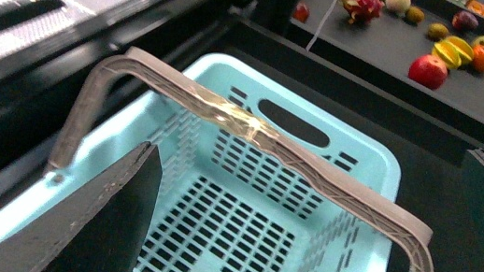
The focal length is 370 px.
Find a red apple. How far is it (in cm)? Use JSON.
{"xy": [429, 69], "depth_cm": 100.1}
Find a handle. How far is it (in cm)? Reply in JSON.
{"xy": [327, 179], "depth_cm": 24.7}
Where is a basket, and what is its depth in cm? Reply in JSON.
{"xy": [244, 234], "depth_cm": 54.3}
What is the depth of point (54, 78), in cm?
43.3
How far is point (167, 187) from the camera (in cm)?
51.2
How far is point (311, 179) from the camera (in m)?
0.253
